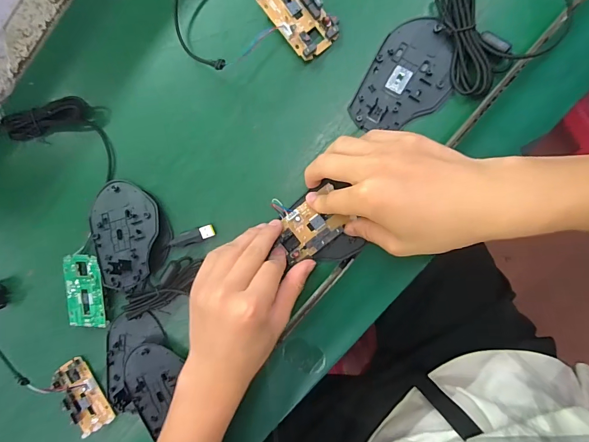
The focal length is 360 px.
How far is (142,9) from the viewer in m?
0.372

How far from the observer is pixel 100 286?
1.207ft

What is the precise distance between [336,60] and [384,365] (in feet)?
1.351

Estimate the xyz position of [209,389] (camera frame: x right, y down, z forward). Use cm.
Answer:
(-7.3, 14.3, 30.1)

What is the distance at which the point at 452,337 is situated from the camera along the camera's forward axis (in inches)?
19.05

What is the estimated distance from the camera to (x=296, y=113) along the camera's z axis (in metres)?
0.351

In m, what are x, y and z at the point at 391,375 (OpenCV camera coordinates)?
(0.134, 0.217, 0.513)

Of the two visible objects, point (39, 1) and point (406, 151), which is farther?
point (39, 1)

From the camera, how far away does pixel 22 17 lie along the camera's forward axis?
0.387 m

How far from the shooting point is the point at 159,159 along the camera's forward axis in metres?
0.369

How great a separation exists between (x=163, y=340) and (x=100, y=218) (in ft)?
0.477

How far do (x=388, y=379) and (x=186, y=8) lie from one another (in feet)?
1.729

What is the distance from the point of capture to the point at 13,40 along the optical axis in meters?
0.388

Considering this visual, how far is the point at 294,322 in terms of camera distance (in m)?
0.352

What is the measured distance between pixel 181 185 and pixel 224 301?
149 mm

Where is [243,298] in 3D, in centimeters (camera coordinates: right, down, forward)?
(-4.0, 6.0, 27.2)

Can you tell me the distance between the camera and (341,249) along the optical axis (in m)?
0.347

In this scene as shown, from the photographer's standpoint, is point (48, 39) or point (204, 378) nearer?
point (204, 378)

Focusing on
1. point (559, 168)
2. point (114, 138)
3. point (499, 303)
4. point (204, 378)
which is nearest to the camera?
point (559, 168)

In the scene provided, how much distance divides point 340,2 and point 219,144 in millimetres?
178

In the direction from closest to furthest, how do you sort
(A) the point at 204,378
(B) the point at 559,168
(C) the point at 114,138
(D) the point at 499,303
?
(B) the point at 559,168 < (A) the point at 204,378 < (C) the point at 114,138 < (D) the point at 499,303

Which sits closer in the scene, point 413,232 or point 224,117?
point 413,232

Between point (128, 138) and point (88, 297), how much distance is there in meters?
0.175
